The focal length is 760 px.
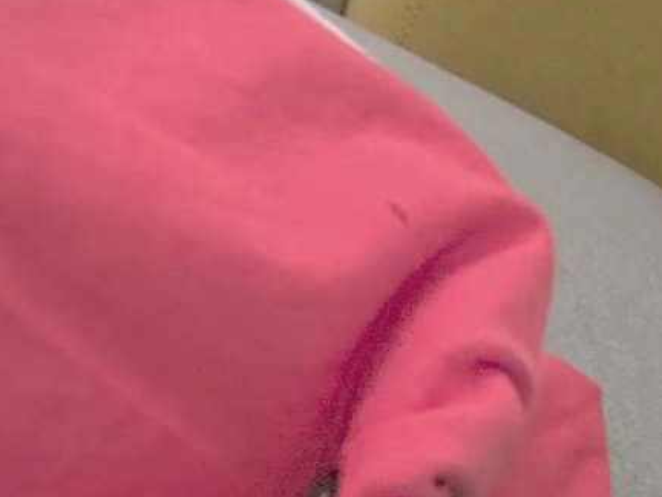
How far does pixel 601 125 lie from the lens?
468 mm

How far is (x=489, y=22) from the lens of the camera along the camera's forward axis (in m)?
0.445

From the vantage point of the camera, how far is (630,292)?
313 millimetres

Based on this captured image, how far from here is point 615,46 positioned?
43.8cm

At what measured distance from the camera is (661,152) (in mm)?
474
